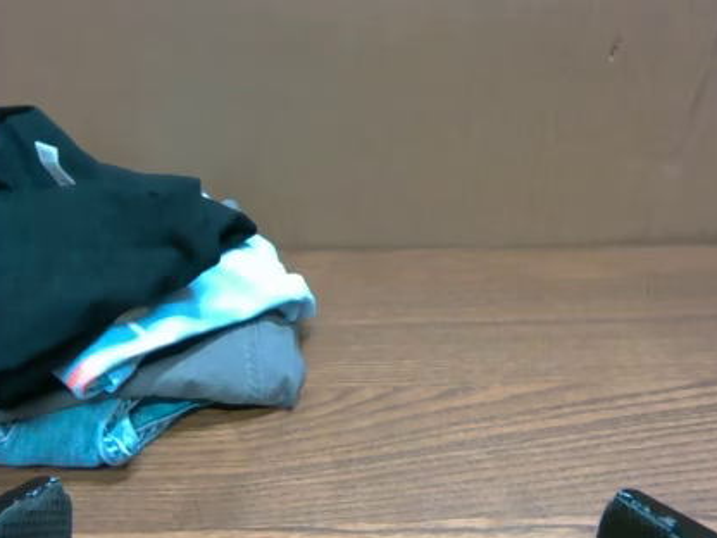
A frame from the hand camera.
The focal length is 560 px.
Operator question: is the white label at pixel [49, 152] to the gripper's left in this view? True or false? true
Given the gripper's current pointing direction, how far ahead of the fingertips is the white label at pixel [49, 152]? approx. 0.29 m
